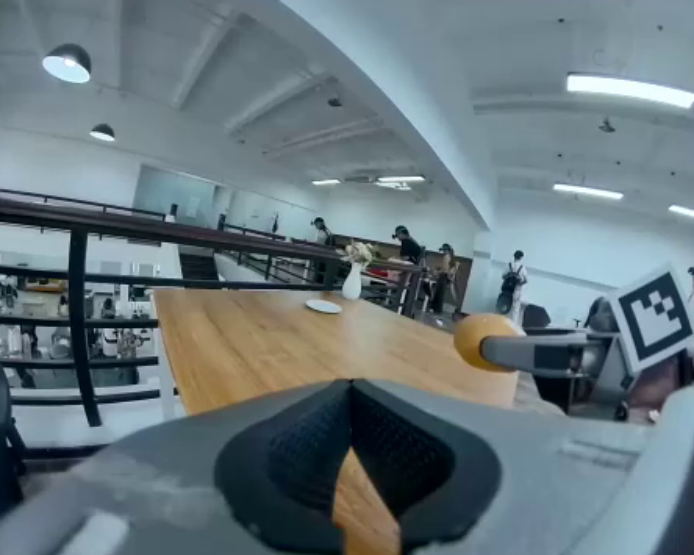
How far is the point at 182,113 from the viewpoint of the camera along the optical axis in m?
4.337

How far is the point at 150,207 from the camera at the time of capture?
4671 millimetres

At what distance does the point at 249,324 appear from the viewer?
664 millimetres

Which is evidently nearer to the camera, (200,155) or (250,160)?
(200,155)

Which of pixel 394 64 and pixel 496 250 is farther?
pixel 496 250

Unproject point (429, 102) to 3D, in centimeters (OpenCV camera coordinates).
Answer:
(79.5, -165.3, 183.5)

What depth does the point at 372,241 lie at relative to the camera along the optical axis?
20.405 feet

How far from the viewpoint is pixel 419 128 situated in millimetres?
1765

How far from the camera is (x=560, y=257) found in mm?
3882

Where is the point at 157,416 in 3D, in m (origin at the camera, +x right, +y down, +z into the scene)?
(-0.901, 0.690, 0.868)

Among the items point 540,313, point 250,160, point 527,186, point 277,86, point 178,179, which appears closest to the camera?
point 540,313

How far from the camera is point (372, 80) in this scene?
4.087 feet

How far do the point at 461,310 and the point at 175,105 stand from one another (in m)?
8.368

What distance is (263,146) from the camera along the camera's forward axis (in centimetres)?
594.4

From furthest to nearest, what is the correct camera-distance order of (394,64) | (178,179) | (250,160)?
(250,160) → (178,179) → (394,64)

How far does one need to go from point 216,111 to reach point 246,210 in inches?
105.90

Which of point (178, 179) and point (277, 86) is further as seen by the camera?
point (178, 179)

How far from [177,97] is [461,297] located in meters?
7.960

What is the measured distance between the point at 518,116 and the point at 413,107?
7.296 ft

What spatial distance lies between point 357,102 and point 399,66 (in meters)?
2.437

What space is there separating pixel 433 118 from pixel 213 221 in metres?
5.954

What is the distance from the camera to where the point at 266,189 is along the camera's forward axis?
247.92 inches

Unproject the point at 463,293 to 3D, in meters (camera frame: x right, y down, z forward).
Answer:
(2.619, 0.379, 5.033)
